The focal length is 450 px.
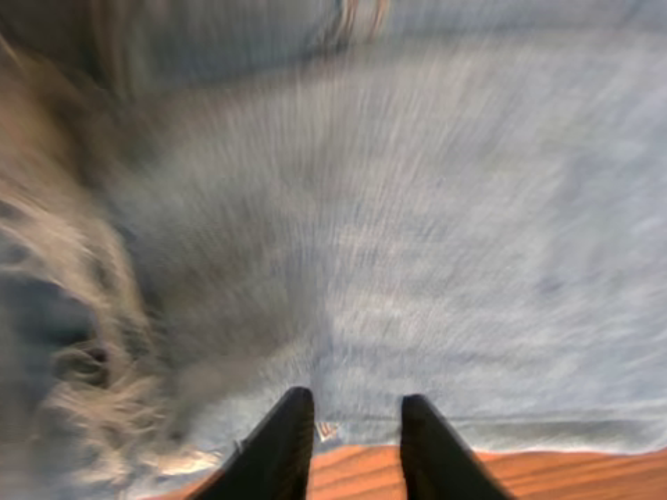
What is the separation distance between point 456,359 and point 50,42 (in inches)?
7.59

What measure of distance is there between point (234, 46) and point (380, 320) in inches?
4.64

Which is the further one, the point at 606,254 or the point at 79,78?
the point at 606,254

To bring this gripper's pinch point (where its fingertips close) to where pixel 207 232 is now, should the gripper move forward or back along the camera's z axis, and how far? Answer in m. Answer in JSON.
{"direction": "forward", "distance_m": 0.065}

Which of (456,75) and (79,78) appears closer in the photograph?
(79,78)

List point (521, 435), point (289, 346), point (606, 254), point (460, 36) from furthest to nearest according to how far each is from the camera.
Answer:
1. point (521, 435)
2. point (606, 254)
3. point (289, 346)
4. point (460, 36)

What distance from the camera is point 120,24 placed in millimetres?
130

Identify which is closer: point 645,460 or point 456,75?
point 456,75

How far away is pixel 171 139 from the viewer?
145 mm

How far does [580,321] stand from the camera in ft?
0.73

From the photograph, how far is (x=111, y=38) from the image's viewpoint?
0.13 m

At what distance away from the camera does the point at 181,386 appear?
18.1 centimetres

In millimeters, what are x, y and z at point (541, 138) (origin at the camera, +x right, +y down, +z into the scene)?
(85, -46, 180)

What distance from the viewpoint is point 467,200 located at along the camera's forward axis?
0.18m

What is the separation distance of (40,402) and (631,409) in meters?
0.30

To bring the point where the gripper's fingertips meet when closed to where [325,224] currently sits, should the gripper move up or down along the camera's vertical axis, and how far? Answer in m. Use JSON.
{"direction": "up", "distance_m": 0.044}

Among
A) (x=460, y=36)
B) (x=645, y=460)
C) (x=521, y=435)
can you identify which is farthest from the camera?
(x=645, y=460)

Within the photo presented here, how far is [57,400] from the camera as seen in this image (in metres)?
0.17

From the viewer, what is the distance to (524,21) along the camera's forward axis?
16.0 centimetres

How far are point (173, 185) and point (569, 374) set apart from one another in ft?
0.70

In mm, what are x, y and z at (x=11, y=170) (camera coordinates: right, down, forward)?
(-94, -23, 137)

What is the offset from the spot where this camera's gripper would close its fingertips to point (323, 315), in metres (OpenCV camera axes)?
(-0.009, -0.007, 0.090)

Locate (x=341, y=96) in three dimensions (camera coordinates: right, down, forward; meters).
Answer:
(0.003, -0.052, 0.154)

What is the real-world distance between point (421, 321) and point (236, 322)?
0.08 metres

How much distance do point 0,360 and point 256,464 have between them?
0.14 meters

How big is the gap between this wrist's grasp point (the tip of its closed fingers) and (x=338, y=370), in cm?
10.4

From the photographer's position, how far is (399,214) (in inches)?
6.95
